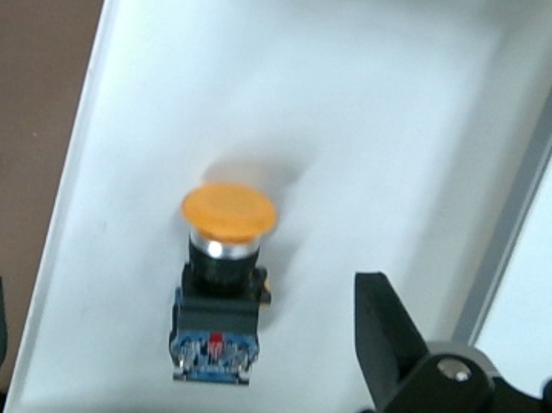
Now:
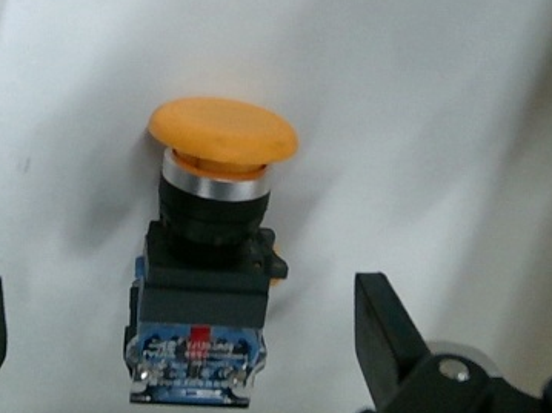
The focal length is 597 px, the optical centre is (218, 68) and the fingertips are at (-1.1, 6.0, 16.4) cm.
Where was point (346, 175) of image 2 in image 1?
[317, 229]
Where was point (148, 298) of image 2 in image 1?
[182, 315]
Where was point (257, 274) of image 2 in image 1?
[252, 300]
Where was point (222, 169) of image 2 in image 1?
[226, 238]
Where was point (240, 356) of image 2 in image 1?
[242, 352]
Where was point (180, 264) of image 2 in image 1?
[202, 294]
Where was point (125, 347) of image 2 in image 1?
[170, 345]
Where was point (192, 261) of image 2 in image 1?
[210, 292]
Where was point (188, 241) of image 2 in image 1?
[206, 281]
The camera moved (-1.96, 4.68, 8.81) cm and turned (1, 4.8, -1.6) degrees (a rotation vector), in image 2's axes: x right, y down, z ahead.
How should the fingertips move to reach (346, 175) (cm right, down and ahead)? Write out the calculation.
In image 1: (317, 229)
Lens distortion: small
Corrected for the turn = (317, 229) rotated by (-1, -4.8, 1.6) degrees = (262, 241)
Shift in x = 262 - 346 = -84 px
Pixels from centre = 262 - 218 = 44 px
Depth = (focal length * move right - pixels from centre * move ahead) / shift = (597 * (-1.96) - 44 * 8.81) / (-84) = (-1170.12 - 387.64) / (-84) = -1557.76 / (-84) = 18.5 cm
Right of the camera = (x - centre x) * depth / focal length = (346 - 218) * 18.5 / 597 = 4.0 cm
Down from the camera = (y - centre y) * depth / focal length = (175 - 68) * 18.5 / 597 = 3.3 cm
Offset = (right, down, depth) - fingertips = (4.0, 3.3, 18.5) - (-1.1, 6.0, 16.4) = (5.1, -2.7, 2.1) cm
Would closing now pinch that exact spot? no
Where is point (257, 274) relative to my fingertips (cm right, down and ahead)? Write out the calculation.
In image 1: (252, 300)
Lens distortion: small
Corrected for the turn = (252, 300) rotated by (-1, -4.8, 1.6) degrees = (195, 312)
Shift in x = 195 - 257 = -62 px
Pixels from centre = 195 - 218 = -23 px
Depth = (focal length * move right - pixels from centre * move ahead) / shift = (597 * (-1.96) - (-23) * 8.81) / (-62) = (-1170.12 - (-202.63)) / (-62) = -967.49 / (-62) = 15.6 cm
Right of the camera = (x - centre x) * depth / focal length = (257 - 218) * 15.6 / 597 = 1.0 cm
Down from the camera = (y - centre y) * depth / focal length = (274 - 68) * 15.6 / 597 = 5.4 cm
Offset = (right, down, depth) - fingertips = (1.0, 5.4, 15.6) - (-1.1, 6.0, 16.4) = (2.1, -0.6, -0.8) cm
Would closing now pinch that exact spot? maybe
